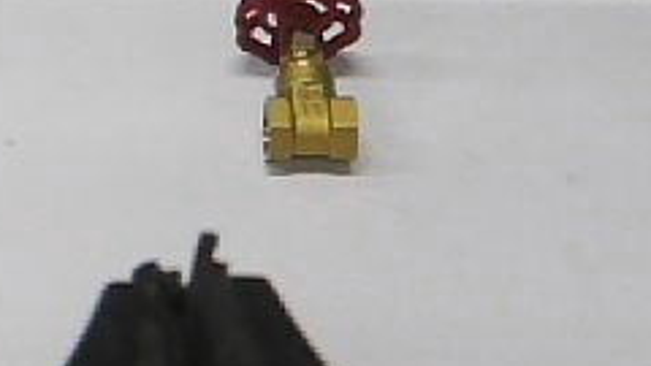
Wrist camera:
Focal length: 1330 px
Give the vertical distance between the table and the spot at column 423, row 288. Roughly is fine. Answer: 0 inches
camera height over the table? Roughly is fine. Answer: 14 inches
